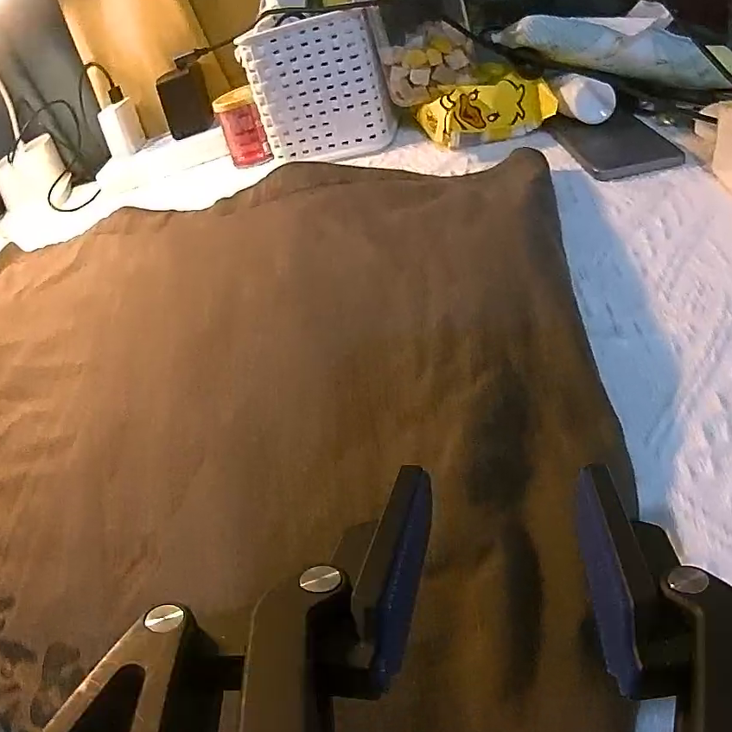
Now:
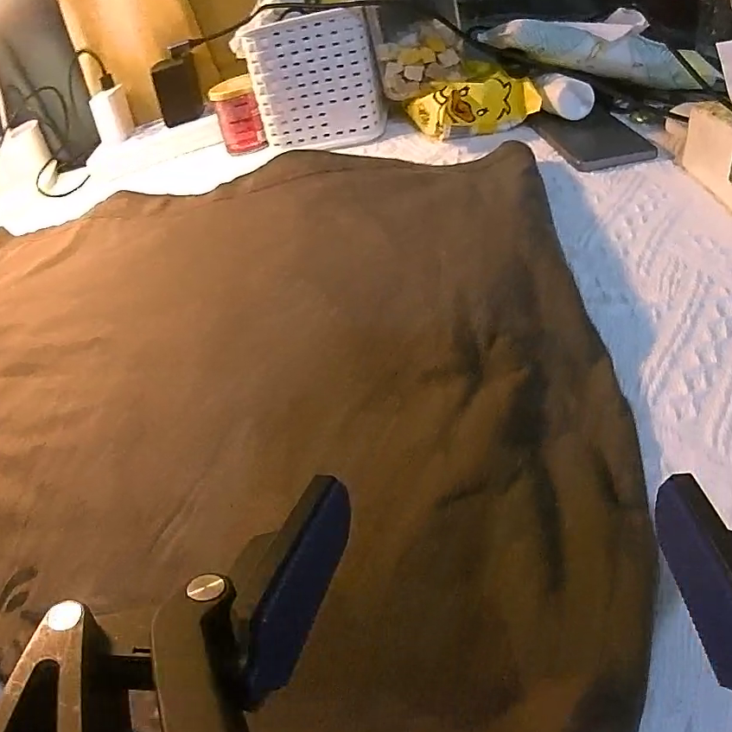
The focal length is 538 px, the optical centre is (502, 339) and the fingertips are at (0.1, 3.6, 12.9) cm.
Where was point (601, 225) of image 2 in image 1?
[618, 241]
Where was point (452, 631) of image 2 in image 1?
[409, 719]
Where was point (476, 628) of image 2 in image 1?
[435, 718]
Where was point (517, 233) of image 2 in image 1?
[518, 249]
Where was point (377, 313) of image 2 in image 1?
[363, 339]
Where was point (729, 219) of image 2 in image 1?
out of view
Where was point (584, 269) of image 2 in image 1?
[594, 292]
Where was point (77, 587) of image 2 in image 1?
[46, 621]
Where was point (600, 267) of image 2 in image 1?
[612, 290]
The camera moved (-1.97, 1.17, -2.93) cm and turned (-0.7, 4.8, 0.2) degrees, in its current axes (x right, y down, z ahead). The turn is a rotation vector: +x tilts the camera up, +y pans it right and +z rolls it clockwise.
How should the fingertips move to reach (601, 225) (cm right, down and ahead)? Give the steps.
In image 1: (618, 241)
Lens distortion: small
With the camera's turn undone = (618, 241) rotated by (0.7, -4.8, -0.2) degrees = (571, 235)
Parallax in x = 571 − 601 = -30 px
Pixels from centre = 571 − 502 = 69 px
Depth = (focal length × move right − pixels from centre × move ahead) / parallax = (538 × (-1.97) − 69 × (-2.93)) / (-30) = (-1059.86 − (-202.17)) / (-30) = -857.69 / (-30) = 28.6 cm
Right of the camera ≈ 5.5 cm
Down from the camera ≈ -6.3 cm
From the fingertips = (right, down, depth) − fingertips = (5.5, -6.3, 28.6) − (0.1, 3.6, 12.9) = (5.4, -9.9, 15.7) cm
Would the fingertips close on that exact spot? no
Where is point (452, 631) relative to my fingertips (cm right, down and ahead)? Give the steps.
In image 1: (409, 719)
Lens distortion: too large to triangulate
Depth ≈ 14.1 cm
Right of the camera ≈ -1.5 cm
Down from the camera ≈ 8.6 cm
From the fingertips = (right, down, depth) − fingertips = (-1.5, 8.6, 14.1) − (0.1, 3.6, 12.9) = (-1.6, 5.0, 1.2) cm
Would the fingertips close on that exact spot? no
